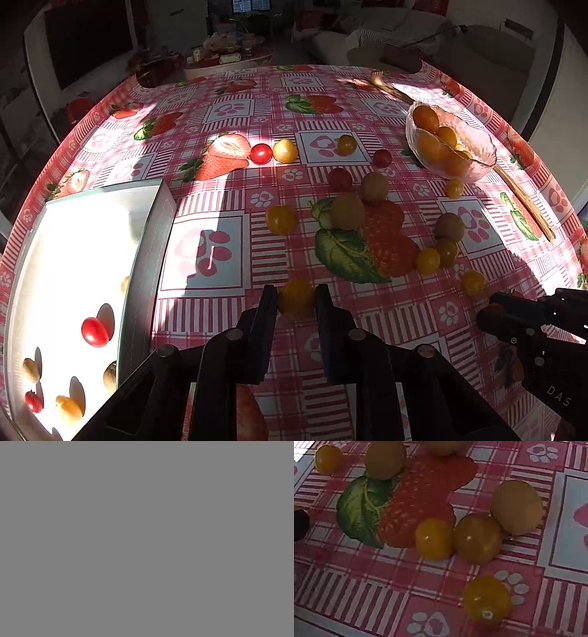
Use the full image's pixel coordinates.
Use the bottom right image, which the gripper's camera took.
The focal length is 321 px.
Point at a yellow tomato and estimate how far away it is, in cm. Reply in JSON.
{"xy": [487, 600], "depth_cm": 13.1}
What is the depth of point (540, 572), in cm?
14.8
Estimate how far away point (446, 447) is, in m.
0.183
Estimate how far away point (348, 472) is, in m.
0.201
